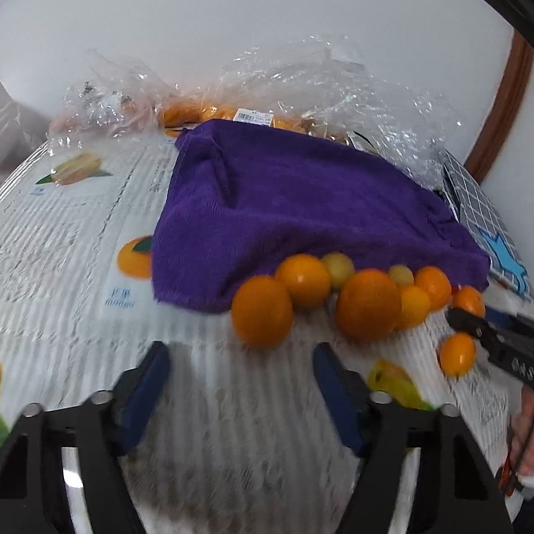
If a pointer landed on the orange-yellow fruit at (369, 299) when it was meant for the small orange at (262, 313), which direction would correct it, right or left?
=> left
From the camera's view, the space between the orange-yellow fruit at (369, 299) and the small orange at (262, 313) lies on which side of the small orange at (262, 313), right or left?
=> right
